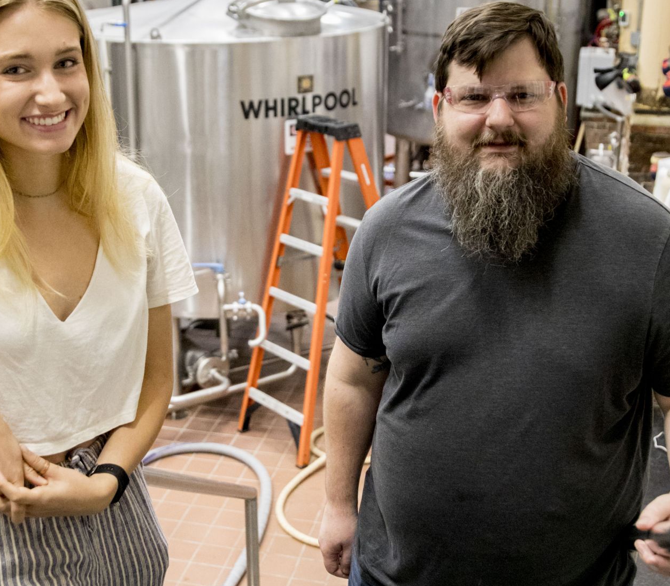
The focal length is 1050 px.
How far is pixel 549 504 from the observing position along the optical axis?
64.5 inches

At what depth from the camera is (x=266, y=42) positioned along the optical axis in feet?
15.4

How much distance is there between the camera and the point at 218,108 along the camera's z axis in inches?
185

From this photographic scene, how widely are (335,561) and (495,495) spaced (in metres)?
0.47

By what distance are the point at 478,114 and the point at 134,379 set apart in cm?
67

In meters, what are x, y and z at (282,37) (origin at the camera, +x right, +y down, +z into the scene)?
(-0.24, -1.17, 4.76)

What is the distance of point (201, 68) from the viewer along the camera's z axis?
4.63 metres

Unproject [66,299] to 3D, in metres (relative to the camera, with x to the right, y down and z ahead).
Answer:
(-0.38, 0.01, 1.45)

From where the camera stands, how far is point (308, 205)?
4966 mm

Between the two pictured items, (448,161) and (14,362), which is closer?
(14,362)

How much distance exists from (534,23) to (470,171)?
0.25 m

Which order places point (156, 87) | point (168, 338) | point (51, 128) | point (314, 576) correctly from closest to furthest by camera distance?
point (51, 128) → point (168, 338) → point (314, 576) → point (156, 87)

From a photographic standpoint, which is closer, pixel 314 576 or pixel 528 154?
pixel 528 154

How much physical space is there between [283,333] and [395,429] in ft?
13.0

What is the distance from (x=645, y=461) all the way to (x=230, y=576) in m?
2.19

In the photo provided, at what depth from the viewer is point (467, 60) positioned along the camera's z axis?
1.63 metres

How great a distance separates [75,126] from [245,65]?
3.35 metres

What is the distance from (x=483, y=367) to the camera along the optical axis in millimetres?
1620

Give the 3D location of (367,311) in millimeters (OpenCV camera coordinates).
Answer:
(54, 32, 1777)

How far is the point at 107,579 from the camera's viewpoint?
1500 mm

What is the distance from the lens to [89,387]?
1.48 metres

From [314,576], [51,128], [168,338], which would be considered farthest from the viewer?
[314,576]
